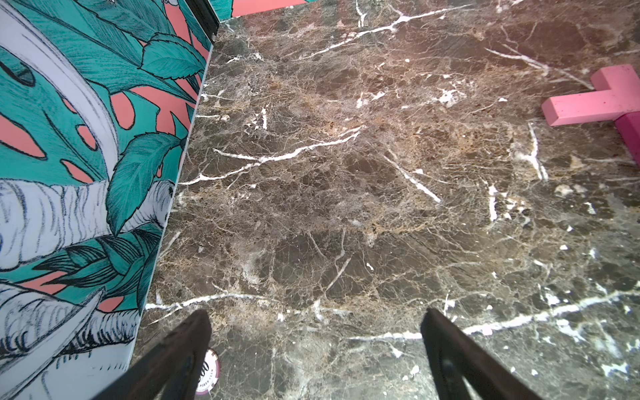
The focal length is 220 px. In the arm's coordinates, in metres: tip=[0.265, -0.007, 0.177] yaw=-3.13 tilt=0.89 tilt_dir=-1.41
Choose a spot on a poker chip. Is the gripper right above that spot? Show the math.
Poker chip: at (210, 374)
Where the gripper would land: (342, 305)
Error right in the picture: about -0.149 m
Error up in the picture: about -0.064 m
Picture right, in the arm's axes = (cos(yaw), sin(yaw)) = (cos(-3.13), sin(-3.13)) = (-1.000, -0.012)
Picture up, in the arm's axes = (-sin(yaw), cos(yaw)) = (0.012, -1.000)
Move = error right * picture right + error up * picture up = -0.149 * (-1.000, -0.012) + (-0.064) * (0.012, -1.000) = (0.148, 0.066) m
Target = tip + move = (0.265, -0.007) + (0.148, 0.066) = (0.413, 0.059) m
Distance to move = sqrt(0.148^2 + 0.066^2) = 0.162 m
Lined up (within 0.02 m)? 0.162 >= 0.02, so no
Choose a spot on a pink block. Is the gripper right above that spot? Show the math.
Pink block: at (567, 109)
Where the gripper would land: (342, 305)
Error right in the picture: about 0.266 m
Error up in the picture: about 0.190 m
Picture right, in the arm's axes = (cos(yaw), sin(yaw)) = (cos(-3.13), sin(-3.13)) = (-1.000, -0.012)
Picture up, in the arm's axes = (-sin(yaw), cos(yaw)) = (0.012, -1.000)
Move = error right * picture right + error up * picture up = 0.266 * (-1.000, -0.012) + 0.190 * (0.012, -1.000) = (-0.264, -0.193) m
Target = tip + move = (0.265, -0.007) + (-0.264, -0.193) = (0.001, -0.200) m
Distance to move = sqrt((-0.264)^2 + (-0.193)^2) = 0.327 m
Lined up (within 0.02 m)? 0.327 >= 0.02, so no
